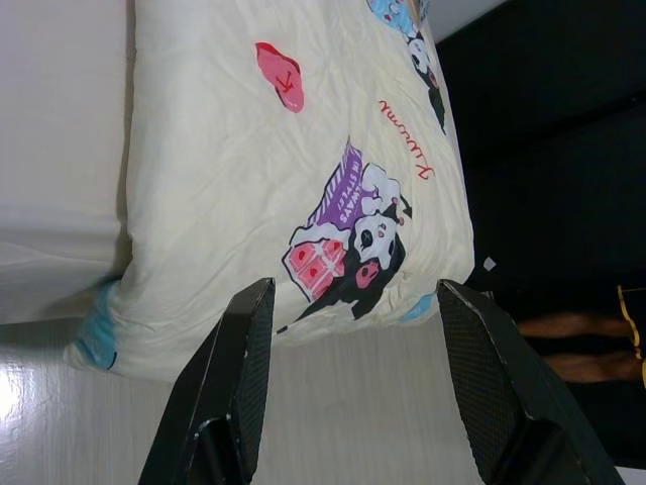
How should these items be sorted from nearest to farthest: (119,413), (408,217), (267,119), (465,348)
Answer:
(465,348) → (267,119) → (408,217) → (119,413)

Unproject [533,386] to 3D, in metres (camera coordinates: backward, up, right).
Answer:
(-0.073, -0.028, 0.039)

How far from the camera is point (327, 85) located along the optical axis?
0.46m

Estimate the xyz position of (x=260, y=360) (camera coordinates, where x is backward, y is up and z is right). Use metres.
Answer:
(-0.093, -0.029, -0.014)

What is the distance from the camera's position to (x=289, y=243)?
1.198 feet

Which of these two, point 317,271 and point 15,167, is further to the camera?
point 317,271

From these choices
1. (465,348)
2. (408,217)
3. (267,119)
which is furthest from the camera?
(408,217)

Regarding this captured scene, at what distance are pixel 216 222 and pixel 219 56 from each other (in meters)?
0.14

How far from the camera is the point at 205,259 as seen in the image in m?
0.30

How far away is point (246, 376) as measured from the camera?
0.08m

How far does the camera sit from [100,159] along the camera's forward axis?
279 millimetres

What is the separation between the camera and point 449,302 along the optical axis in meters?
0.11

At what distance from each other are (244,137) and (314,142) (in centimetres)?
9.4

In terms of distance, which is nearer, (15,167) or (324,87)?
(15,167)

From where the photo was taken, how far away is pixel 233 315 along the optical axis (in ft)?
0.30

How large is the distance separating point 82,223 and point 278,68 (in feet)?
0.77

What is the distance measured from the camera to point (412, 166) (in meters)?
0.58

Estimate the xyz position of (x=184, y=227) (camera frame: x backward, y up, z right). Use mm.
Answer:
(-287, 5, -97)

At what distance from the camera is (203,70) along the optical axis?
0.32 metres

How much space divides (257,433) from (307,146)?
346 mm

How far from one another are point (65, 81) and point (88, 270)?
0.13 m

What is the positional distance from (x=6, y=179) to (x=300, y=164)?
23.0cm

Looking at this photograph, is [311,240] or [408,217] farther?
[408,217]
